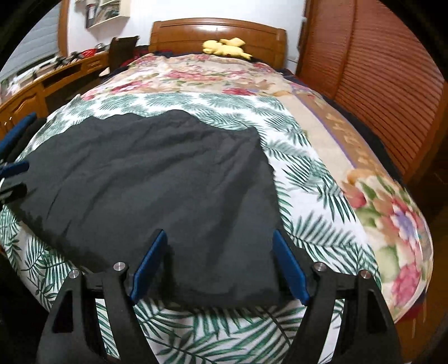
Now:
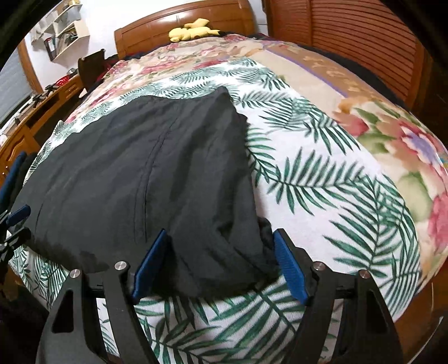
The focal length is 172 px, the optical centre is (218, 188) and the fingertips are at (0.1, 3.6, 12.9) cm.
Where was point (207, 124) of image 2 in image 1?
[247, 172]
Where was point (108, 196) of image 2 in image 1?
[153, 215]
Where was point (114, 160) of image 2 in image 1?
[153, 174]
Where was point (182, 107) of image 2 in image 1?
[220, 140]
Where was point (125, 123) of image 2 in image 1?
[164, 136]
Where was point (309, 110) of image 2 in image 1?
[323, 175]
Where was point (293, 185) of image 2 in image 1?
[301, 240]
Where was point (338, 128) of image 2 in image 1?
[343, 198]
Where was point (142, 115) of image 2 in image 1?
[182, 135]
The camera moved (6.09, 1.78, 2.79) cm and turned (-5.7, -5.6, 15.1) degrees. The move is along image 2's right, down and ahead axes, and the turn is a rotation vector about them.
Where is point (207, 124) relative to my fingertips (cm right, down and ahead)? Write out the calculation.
In image 1: (247, 172)
Lens distortion: small
With the camera's turn undone = (247, 172) rotated by (5.7, 5.6, -15.1) degrees = (257, 145)
Disparity in x = 257 − 207 = 50 px
Pixels from centre = 257 − 218 = 39 px
Depth = (focal length × move right − pixels from centre × move ahead) ÷ disparity = (172 × 6.09 − 39 × 2.79) ÷ 50 = (1047.48 − 108.81) ÷ 50 = 938.67 ÷ 50 = 18.8 cm
Right of the camera ≈ -1.3 cm
Down from the camera ≈ -7.3 cm
From the fingertips = (right, down, depth) − fingertips = (-1.3, -7.3, 18.8) − (0.1, 3.6, 12.9) = (-1.4, -10.9, 5.9) cm
Between the fingers? no
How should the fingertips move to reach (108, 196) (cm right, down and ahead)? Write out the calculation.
In image 1: (153, 215)
Lens distortion: too large to triangulate
Estimated depth ≈ 14.4 cm
Right of the camera ≈ -10.8 cm
Down from the camera ≈ 0.9 cm
From the fingertips = (right, down, depth) − fingertips = (-10.8, 0.9, 14.4) − (0.1, 3.6, 12.9) = (-10.9, -2.7, 1.5) cm
Between the fingers? no
